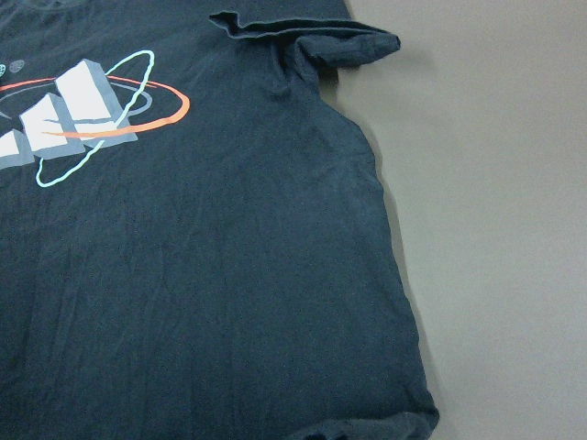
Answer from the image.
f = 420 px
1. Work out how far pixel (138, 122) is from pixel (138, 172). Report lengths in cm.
I'd say 6.1 centimeters.
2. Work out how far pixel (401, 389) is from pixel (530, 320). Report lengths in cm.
I'd say 9.6 centimeters.
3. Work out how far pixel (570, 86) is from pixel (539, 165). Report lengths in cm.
I'd say 7.3 centimeters.
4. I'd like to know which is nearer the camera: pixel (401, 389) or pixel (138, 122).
Should be pixel (401, 389).
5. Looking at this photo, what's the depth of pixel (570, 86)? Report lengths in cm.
It's roughly 32.6 centimeters from the lens.
